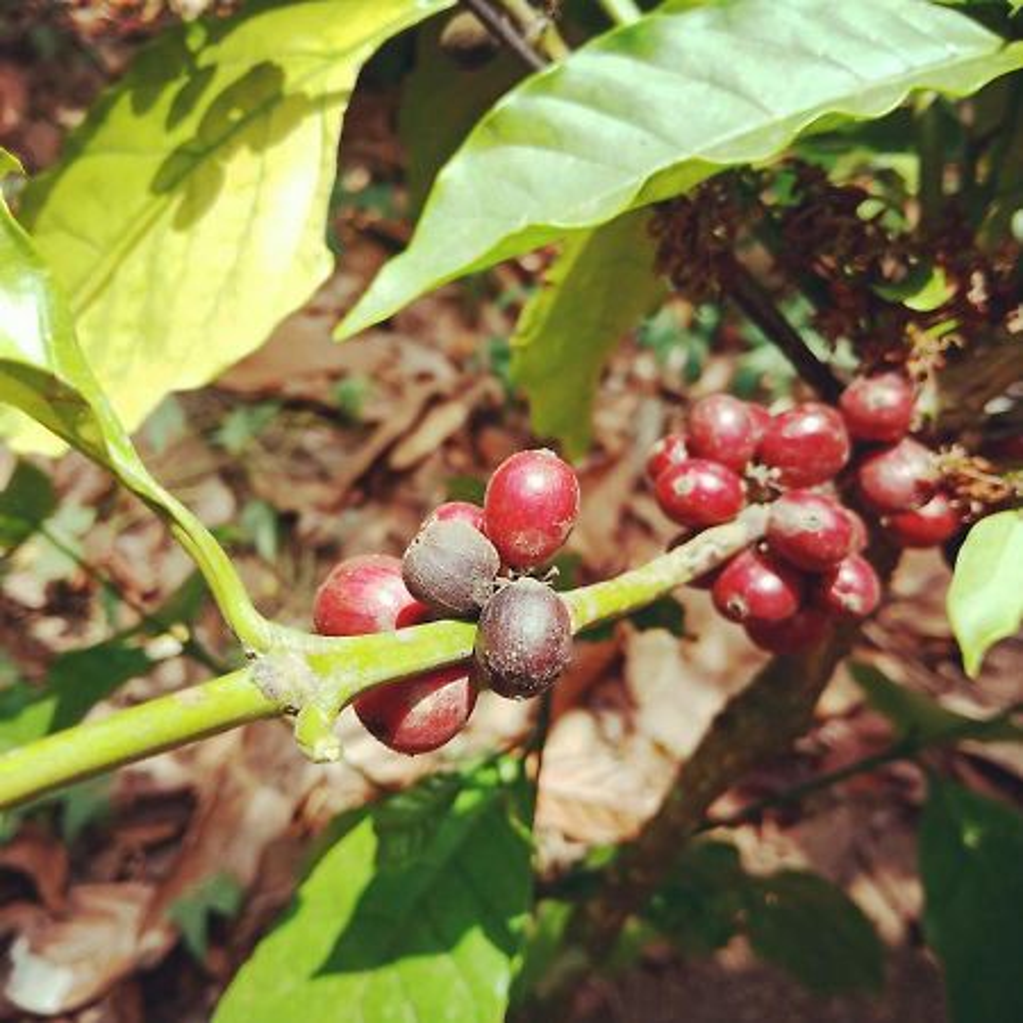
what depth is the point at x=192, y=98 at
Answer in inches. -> about 11.2in
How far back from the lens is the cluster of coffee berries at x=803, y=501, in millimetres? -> about 238mm
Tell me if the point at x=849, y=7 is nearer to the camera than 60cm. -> yes
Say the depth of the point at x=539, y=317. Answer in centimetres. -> about 30.4cm
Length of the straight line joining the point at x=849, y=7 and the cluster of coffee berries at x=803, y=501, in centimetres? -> about 7.2cm
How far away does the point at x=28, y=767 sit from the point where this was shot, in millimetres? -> about 174mm
